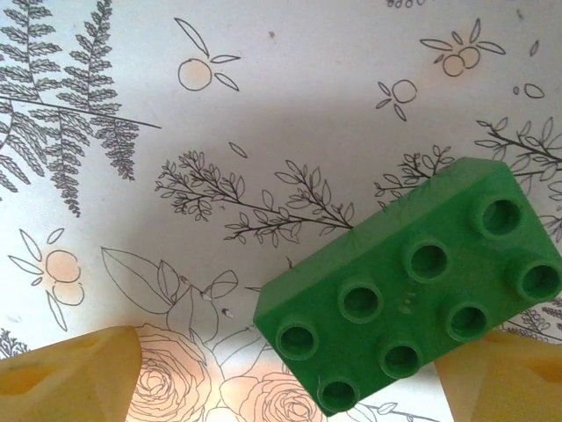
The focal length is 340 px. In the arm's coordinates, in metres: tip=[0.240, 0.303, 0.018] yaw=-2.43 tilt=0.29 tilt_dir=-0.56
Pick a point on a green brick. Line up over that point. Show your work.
Green brick: pixel (413, 290)
Spot straight below the gripper: (287, 341)
Error right in the image ~ 0.028 m
Error up in the image ~ 0.021 m
Image right, in the arm's axes = (cos(yaw), sin(yaw)) = (cos(-2.43), sin(-2.43)) = (-0.757, -0.653)
Image up, in the arm's axes = (-sin(yaw), cos(yaw)) = (0.653, -0.757)
Move = error right * image right + error up * image up = 0.028 * (-0.757, -0.653) + 0.021 * (0.653, -0.757) = (-0.007, -0.034) m
Goal = tip + move = (0.240, 0.303) + (-0.007, -0.034) = (0.233, 0.269) m
Distance to move = sqrt((-0.007)**2 + (-0.034)**2) = 0.035 m
Lined up before moving (within 0.02 m)? 0.035 >= 0.02, so no
